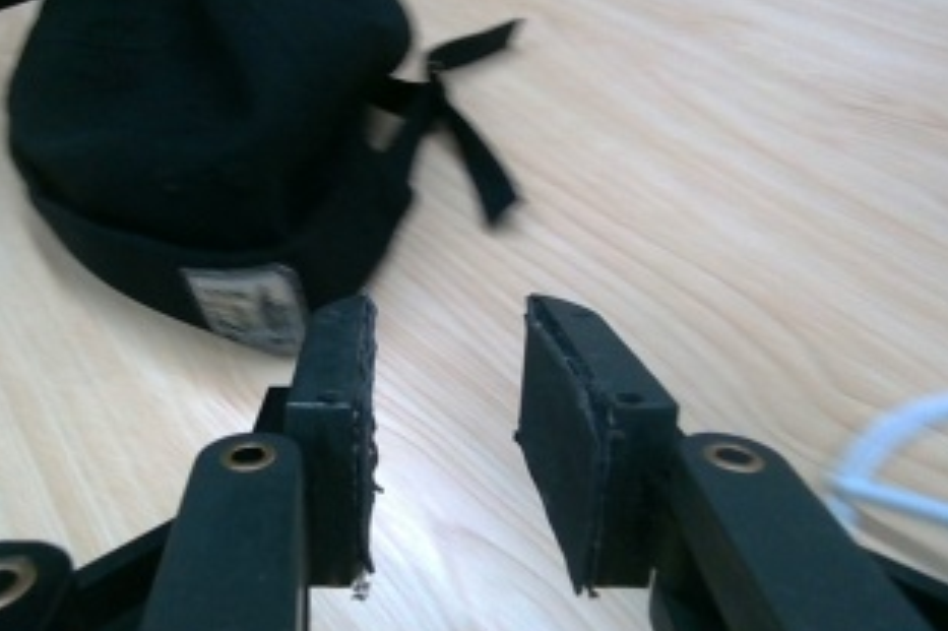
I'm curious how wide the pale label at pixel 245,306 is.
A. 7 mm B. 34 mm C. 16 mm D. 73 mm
B.
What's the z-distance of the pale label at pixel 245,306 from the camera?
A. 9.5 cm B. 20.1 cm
B.
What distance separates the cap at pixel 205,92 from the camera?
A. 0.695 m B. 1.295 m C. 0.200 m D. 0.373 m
C.
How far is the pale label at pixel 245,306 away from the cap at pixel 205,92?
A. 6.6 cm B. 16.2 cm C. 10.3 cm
A.
